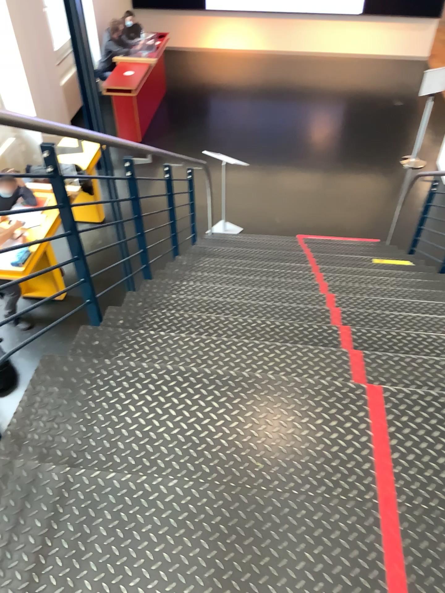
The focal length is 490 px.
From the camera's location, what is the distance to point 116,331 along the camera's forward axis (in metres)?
2.21

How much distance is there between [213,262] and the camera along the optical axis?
154 inches

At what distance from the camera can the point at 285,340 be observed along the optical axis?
2129mm

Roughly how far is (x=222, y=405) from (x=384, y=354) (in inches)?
32.1

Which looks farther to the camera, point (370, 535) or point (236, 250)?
point (236, 250)

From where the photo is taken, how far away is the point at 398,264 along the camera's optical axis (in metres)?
4.35

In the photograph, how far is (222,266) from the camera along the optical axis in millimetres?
3738

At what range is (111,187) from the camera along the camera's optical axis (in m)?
2.55

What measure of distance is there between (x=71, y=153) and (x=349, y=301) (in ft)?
5.65

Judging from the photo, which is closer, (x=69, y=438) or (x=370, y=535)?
(x=370, y=535)

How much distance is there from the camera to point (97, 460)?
1.44 m

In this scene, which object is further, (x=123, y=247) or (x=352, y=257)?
(x=352, y=257)

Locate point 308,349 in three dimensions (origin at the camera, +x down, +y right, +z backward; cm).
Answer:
(24, 36, -203)

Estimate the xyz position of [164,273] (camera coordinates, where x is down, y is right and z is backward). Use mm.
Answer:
(-119, -400, -3465)

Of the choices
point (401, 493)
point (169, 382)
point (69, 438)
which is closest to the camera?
point (401, 493)

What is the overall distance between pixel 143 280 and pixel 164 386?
159cm

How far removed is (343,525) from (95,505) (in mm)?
669

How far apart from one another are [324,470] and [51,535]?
763mm

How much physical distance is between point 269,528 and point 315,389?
53 centimetres

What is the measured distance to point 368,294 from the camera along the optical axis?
10.1ft

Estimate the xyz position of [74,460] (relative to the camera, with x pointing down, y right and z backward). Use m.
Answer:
(0.50, -0.43, -1.44)

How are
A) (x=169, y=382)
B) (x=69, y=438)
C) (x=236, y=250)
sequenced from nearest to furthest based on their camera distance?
1. (x=69, y=438)
2. (x=169, y=382)
3. (x=236, y=250)

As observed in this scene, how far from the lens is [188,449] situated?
147 centimetres
